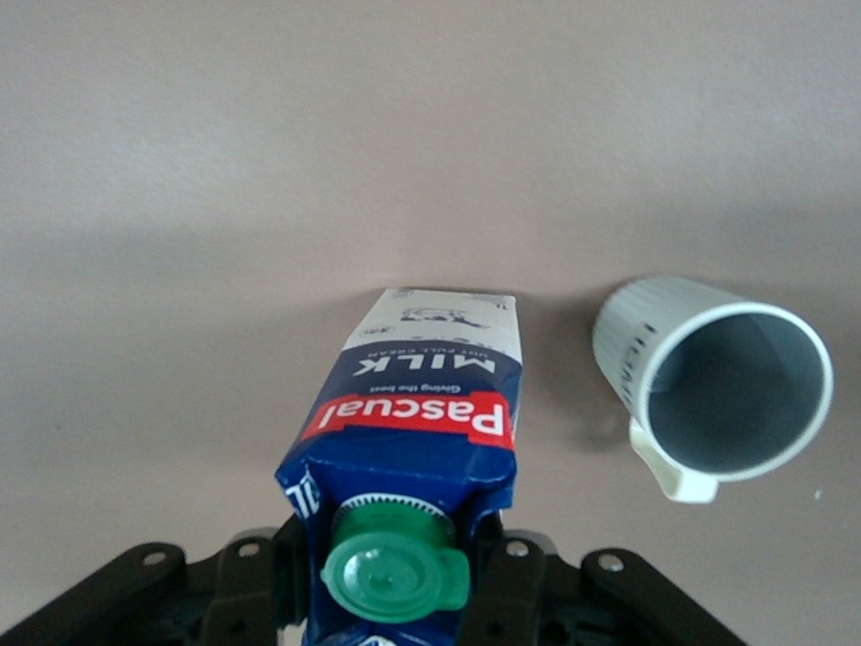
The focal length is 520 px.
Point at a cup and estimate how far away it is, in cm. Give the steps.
Position in the image: (721, 377)
Opposite edges: (667, 276), (767, 471)
Span in the image = sqrt((767 - 667)**2 + (471 - 276)**2) = 219 px
Real span ~ 11.1 cm
Depth = focal length * real span / span in the image = 520 * 11.1 / 219 = 26.4 cm
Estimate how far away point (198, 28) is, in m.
0.28
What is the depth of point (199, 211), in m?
0.31
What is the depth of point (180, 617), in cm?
10.4
